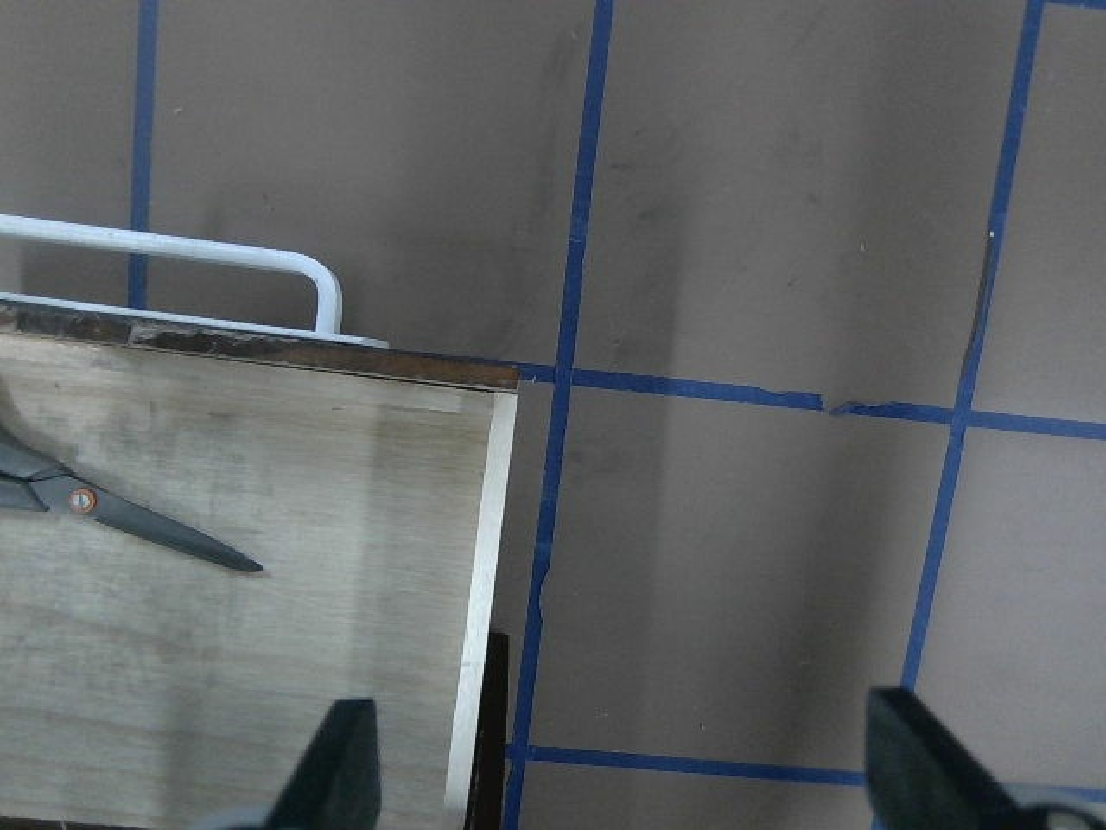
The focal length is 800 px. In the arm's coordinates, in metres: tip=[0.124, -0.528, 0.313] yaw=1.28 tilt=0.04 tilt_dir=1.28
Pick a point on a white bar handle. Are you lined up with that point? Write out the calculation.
White bar handle: pixel (12, 225)
Spot straight below the gripper: (561, 461)
Offset right in the image ≈ -0.212 m
Offset up in the image ≈ 0.121 m
Image right, in the arm's axes = (cos(yaw), sin(yaw)) = (cos(1.28), sin(1.28)) = (0.287, 0.958)
Image up, in the arm's axes = (-sin(yaw), cos(yaw)) = (-0.958, 0.287)
Move = offset right · image right + offset up · image up = -0.212 · (0.287, 0.958) + 0.121 · (-0.958, 0.287) = (-0.177, -0.168) m
New position = tip + move = (0.124, -0.528) + (-0.177, -0.168) = (-0.053, -0.696) m
Length of the move = √((-0.177)² + (-0.168)²) = 0.244 m
Lined up (within 0.02 m)? 0.244 ≥ 0.02, so no
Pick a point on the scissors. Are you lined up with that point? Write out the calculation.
Scissors: pixel (37, 483)
Spot straight below the gripper: (561, 461)
Offset right in the image ≈ -0.228 m
Offset up in the image ≈ 0.017 m (measured in the arm's xy plane; from this camera angle, the point appears below the landing spot)
Image right, in the arm's axes = (cos(yaw), sin(yaw)) = (cos(1.28), sin(1.28)) = (0.287, 0.958)
Image up, in the arm's axes = (-sin(yaw), cos(yaw)) = (-0.958, 0.287)
Move = offset right · image right + offset up · image up = -0.228 · (0.287, 0.958) + 0.017 · (-0.958, 0.287) = (-0.082, -0.214) m
New position = tip + move = (0.124, -0.528) + (-0.082, -0.214) = (0.042, -0.742) m
Length of the move = √((-0.082)² + (-0.214)²) = 0.229 m
Lined up (within 0.02 m)? 0.229 ≥ 0.02, so no
